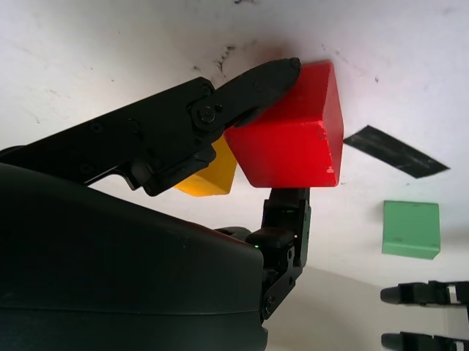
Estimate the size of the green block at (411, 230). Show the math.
True size ≈ 5.4 cm
Opposite edges: (410, 256), (413, 203)
Size in pixels = sqrt((413 - 410)^2 + (256 - 203)^2) = 53 px
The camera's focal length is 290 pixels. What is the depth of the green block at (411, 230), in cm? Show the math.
Distance from the camera = focal length * true size / size in pixels = 290 * 5.4 / 53 = 29.5 cm
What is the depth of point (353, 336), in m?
1.102
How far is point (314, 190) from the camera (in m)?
0.318
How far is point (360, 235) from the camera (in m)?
0.438
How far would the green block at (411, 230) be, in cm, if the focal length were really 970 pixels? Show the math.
Distance from the camera = focal length * true size / size in pixels = 970 * 5.4 / 53 = 98.8 cm
